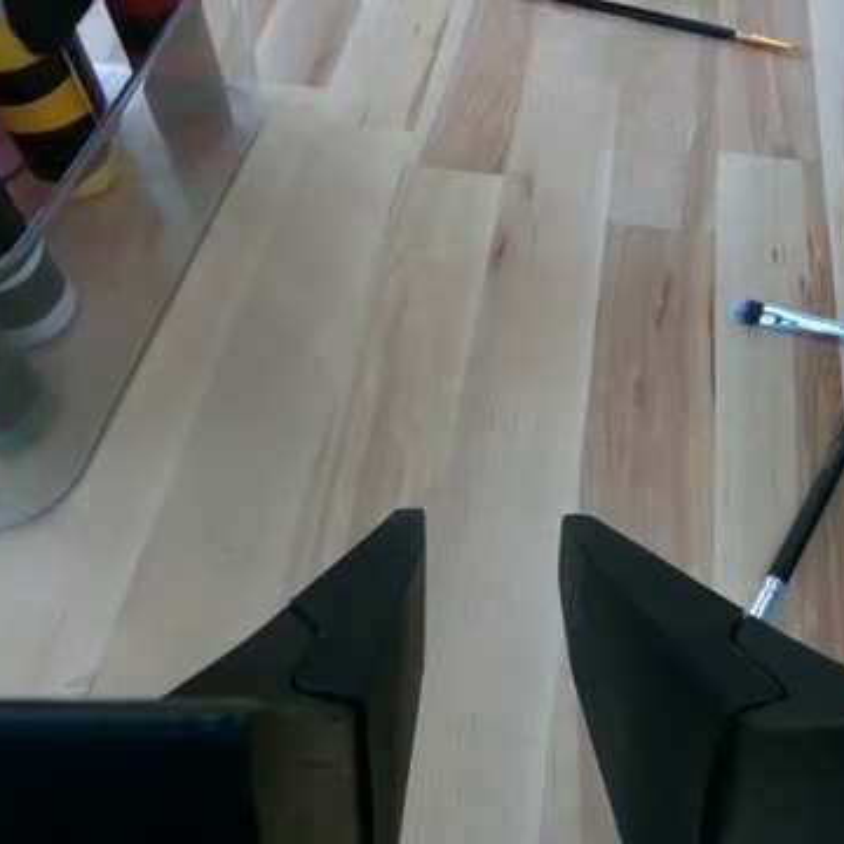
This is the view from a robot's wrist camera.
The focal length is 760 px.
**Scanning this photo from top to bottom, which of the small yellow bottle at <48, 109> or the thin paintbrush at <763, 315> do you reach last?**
The thin paintbrush.

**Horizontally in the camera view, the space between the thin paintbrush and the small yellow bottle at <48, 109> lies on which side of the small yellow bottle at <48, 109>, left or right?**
Right.

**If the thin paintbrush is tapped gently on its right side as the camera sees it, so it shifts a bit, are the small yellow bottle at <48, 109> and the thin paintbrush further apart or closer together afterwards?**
Closer together.

